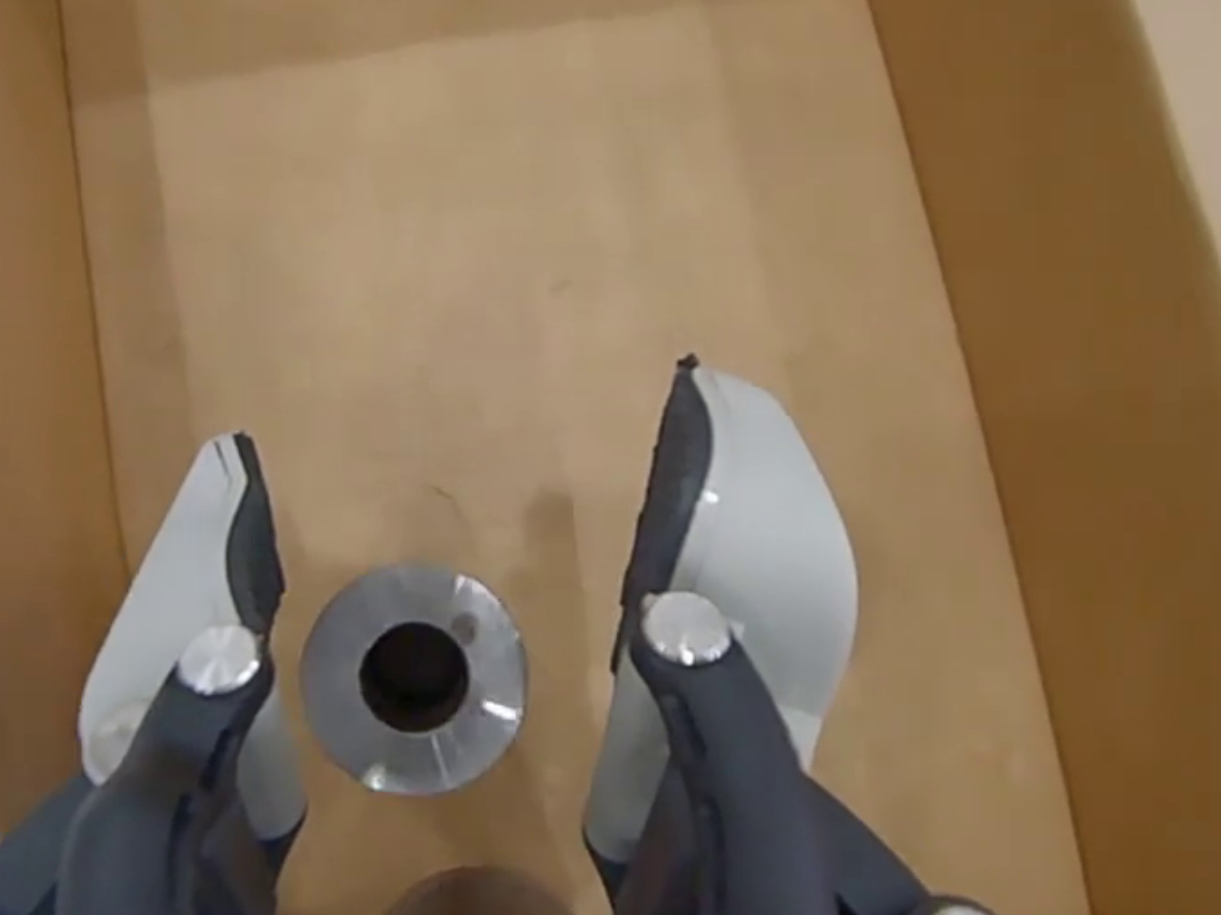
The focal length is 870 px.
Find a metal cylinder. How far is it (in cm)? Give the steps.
Location: (415, 655)
Edges: (413, 565), (413, 794)
Size in pixels = 794 - 565 = 229 px
Real size ~ 3.7 cm
Distance = focal length * real size / size in pixels = 870 * 3.7 / 229 = 14.1 cm
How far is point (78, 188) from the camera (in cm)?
20.2
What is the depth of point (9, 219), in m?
0.164
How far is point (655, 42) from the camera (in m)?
0.210
